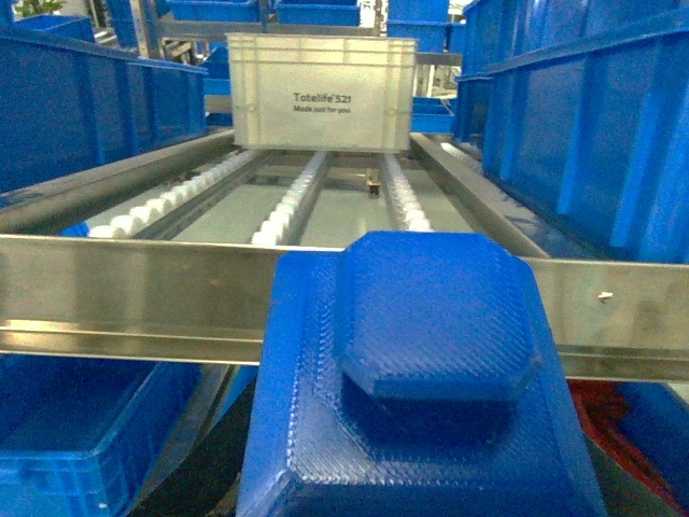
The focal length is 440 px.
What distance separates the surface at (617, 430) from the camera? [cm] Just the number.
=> 88
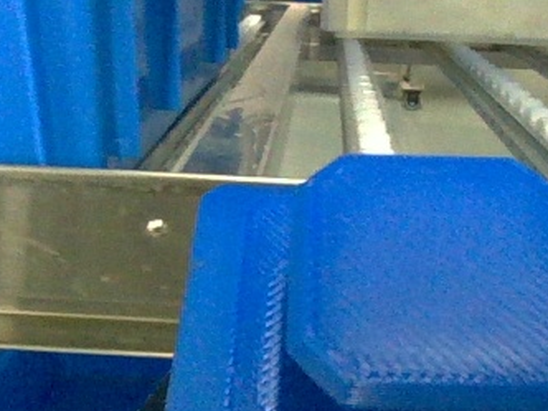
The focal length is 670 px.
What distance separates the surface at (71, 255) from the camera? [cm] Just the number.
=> 30
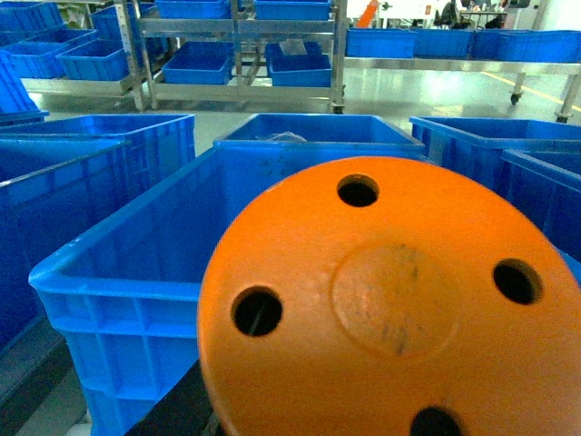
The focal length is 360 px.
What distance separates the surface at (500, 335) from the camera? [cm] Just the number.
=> 6
